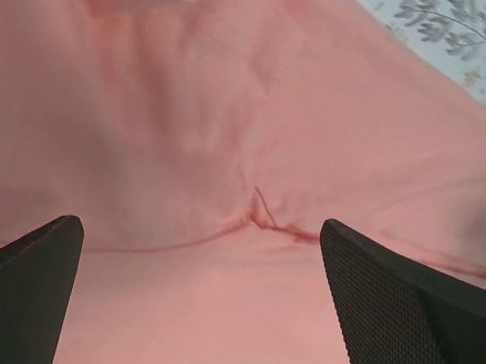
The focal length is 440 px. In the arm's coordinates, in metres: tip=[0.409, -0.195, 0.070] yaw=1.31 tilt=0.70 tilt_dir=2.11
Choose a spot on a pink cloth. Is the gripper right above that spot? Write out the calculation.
Pink cloth: pixel (188, 126)
Where the gripper would land: (140, 177)
Gap right in the picture ≈ 0.022 m
Gap up in the picture ≈ 0.020 m
Picture right, in the arm's axes = (cos(yaw), sin(yaw)) = (cos(1.31), sin(1.31)) = (0.258, 0.966)
Picture up, in the arm's axes = (-sin(yaw), cos(yaw)) = (-0.966, 0.258)
Move = gap right × picture right + gap up × picture up = 0.022 × (0.258, 0.966) + 0.020 × (-0.966, 0.258) = (-0.014, 0.026) m
New position = tip + move = (0.409, -0.195) + (-0.014, 0.026) = (0.395, -0.169) m
Length of the move = √((-0.014)² + 0.026²) = 0.030 m
Lined up (within 0.02 m)? 0.030 ≥ 0.02, so no
